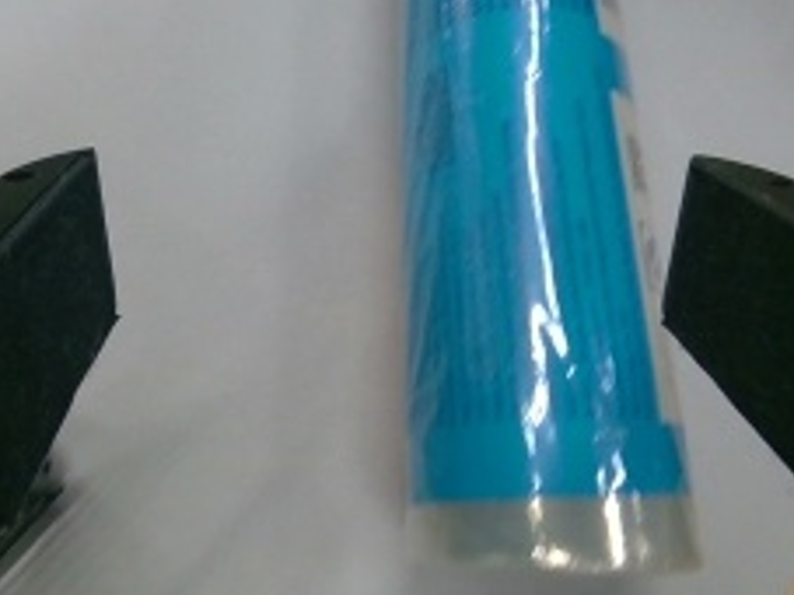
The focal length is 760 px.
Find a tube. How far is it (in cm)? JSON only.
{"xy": [526, 197], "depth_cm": 16.5}
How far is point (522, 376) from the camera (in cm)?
15.1
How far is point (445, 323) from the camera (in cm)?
16.5
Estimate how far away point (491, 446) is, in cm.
14.9
